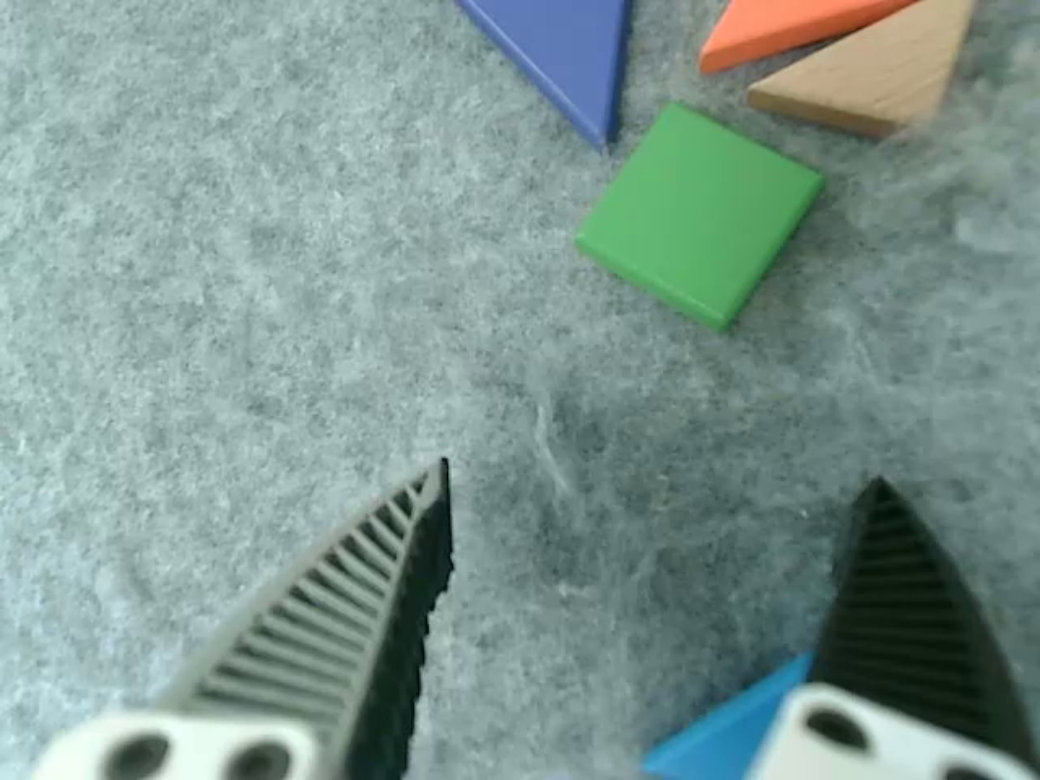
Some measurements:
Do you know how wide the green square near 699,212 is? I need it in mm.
It measures about 34 millimetres.
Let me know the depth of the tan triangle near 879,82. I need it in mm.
Estimated at 140 millimetres.
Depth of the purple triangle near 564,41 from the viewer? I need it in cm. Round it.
Estimated at 16 centimetres.
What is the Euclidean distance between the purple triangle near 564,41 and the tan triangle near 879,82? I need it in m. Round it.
Around 0.06 metres, point to point.
